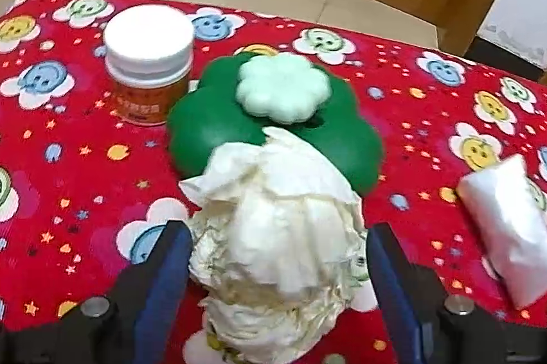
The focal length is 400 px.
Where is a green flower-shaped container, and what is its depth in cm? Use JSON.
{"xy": [205, 119], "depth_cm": 15.4}
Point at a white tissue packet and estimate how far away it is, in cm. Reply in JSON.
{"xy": [522, 253], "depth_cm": 14.2}
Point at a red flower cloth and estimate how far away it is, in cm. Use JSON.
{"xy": [16, 201], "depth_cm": 13.1}
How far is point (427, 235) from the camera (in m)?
0.166
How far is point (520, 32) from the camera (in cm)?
128.0
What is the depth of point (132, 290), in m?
0.079
